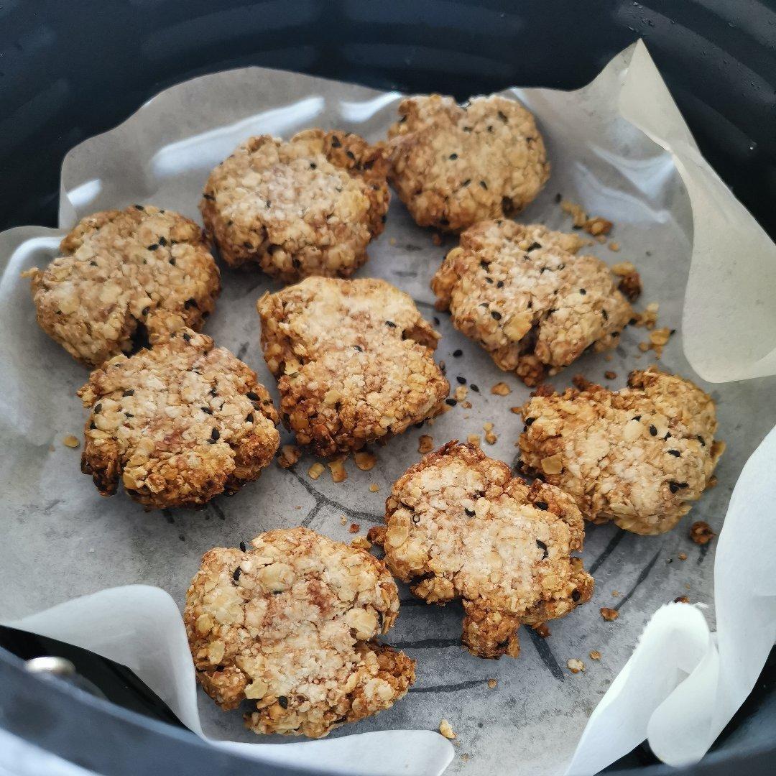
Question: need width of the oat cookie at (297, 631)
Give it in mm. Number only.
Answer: 62

